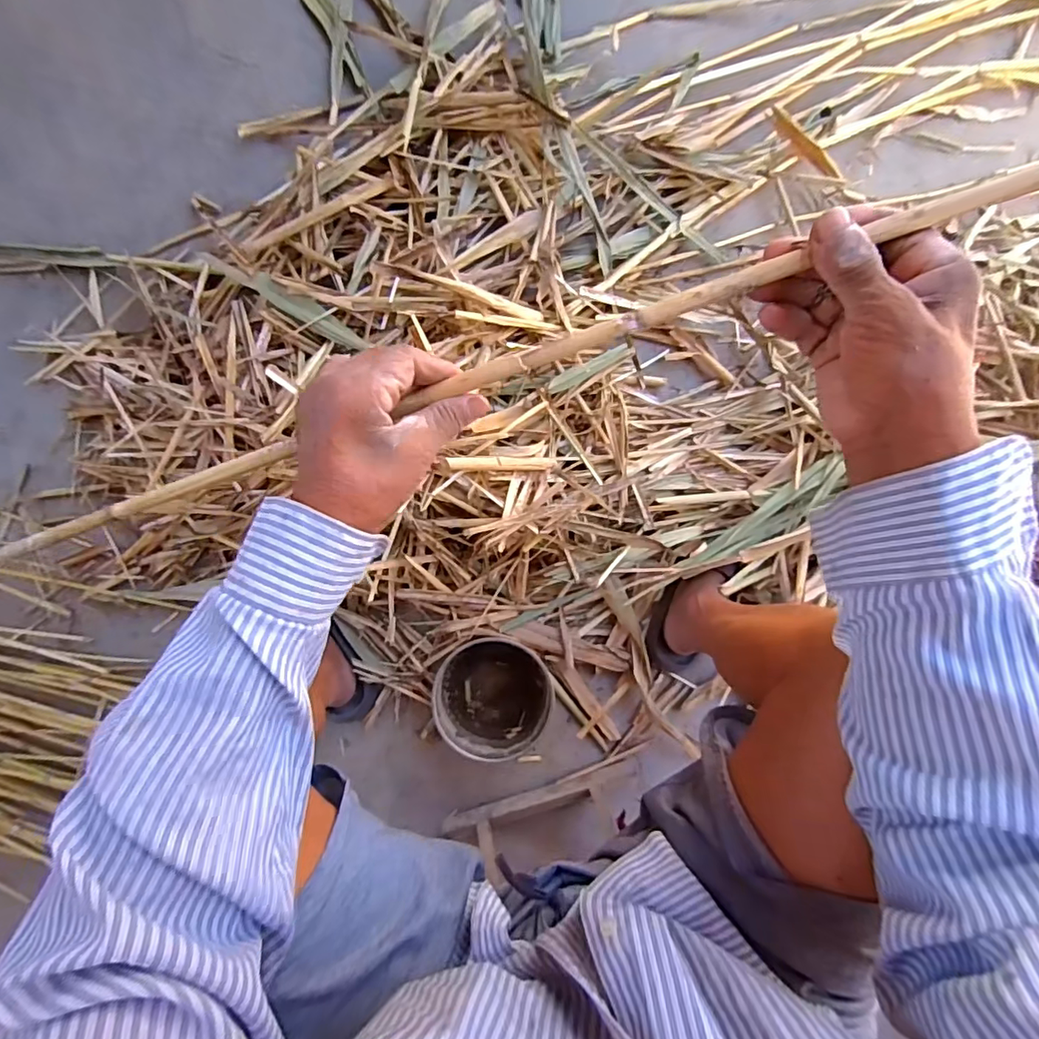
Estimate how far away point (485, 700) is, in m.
0.71
